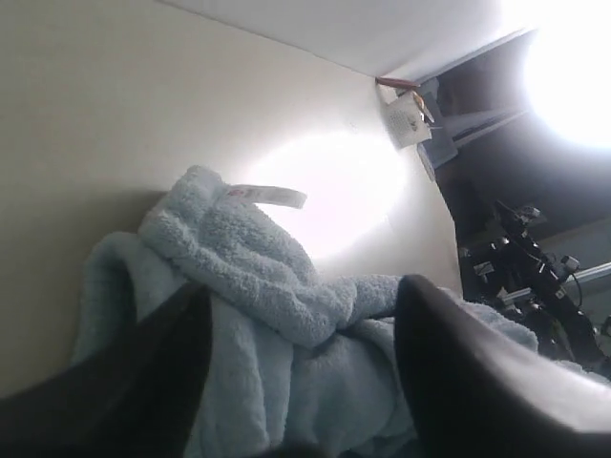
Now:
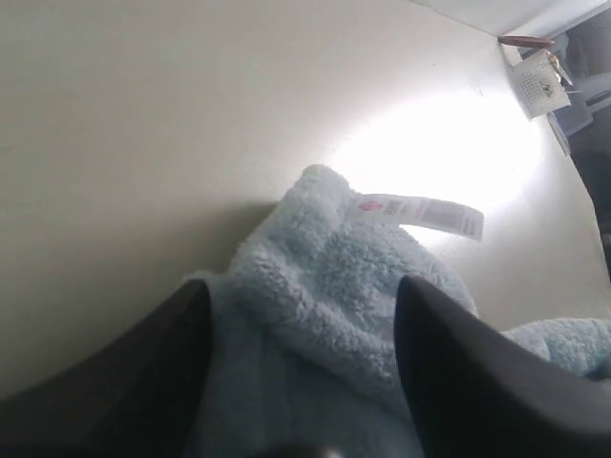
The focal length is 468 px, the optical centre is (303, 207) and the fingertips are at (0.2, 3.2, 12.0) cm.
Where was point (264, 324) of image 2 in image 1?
[169, 257]
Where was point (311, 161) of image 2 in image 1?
[195, 163]
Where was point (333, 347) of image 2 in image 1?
[212, 271]
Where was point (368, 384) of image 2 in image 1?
[232, 293]
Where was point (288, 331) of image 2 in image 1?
[184, 260]
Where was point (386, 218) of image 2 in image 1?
[245, 199]
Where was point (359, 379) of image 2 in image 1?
[227, 290]
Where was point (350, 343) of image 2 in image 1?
[222, 269]
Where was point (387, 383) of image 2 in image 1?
[244, 293]
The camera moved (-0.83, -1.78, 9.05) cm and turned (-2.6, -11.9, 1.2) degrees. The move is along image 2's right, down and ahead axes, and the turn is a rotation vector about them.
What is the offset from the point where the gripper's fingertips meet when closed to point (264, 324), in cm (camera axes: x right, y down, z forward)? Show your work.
Same point in image 1: (169, 257)
Lens distortion: small
Corrected for the turn = (169, 257) rotated by (2.6, 11.9, -1.2) degrees = (271, 236)
Parallax in y = 236 - 324 = -88 px
Pixels from centre = 236 - 207 = 29 px
Depth = (focal length * move down - pixels from centre * move ahead) / parallax = (468 * (-1.78) - 29 * 9.05) / (-88) = (-833.04 - 262.45) / (-88) = -1095.49 / (-88) = 12.4 cm
Right of the camera = (x - centre x) * depth / focal length = (264 - 303) * 12.4 / 468 = -1.0 cm
Down from the camera = (y - centre y) * depth / focal length = (324 - 207) * 12.4 / 468 = 3.1 cm
Offset = (right, down, depth) - fingertips = (-1.0, 3.1, 12.4) - (0.2, 3.2, 12.0) = (-1.2, -0.1, 0.4) cm
If I closed now, would that point be between the fingertips? maybe
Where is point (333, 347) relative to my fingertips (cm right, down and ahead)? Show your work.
Same point in image 1: (212, 271)
Lens distortion: small
Corrected for the turn = (212, 271) rotated by (2.6, 11.9, -1.2) degrees = (312, 249)
Parallax in y = 249 - 347 = -98 px
Pixels from centre = 249 - 207 = 42 px
Depth = (focal length * move down - pixels from centre * move ahead) / parallax = (468 * (-1.78) - 42 * 9.05) / (-98) = (-833.04 - 380.1) / (-98) = -1213.14 / (-98) = 12.4 cm
Right of the camera = (x - centre x) * depth / focal length = (333 - 303) * 12.4 / 468 = 0.8 cm
Down from the camera = (y - centre y) * depth / focal length = (347 - 207) * 12.4 / 468 = 3.7 cm
Offset = (right, down, depth) - fingertips = (0.8, 3.7, 12.4) - (0.2, 3.2, 12.0) = (0.6, 0.5, 0.4) cm
If I closed now, would that point be between the fingertips? yes
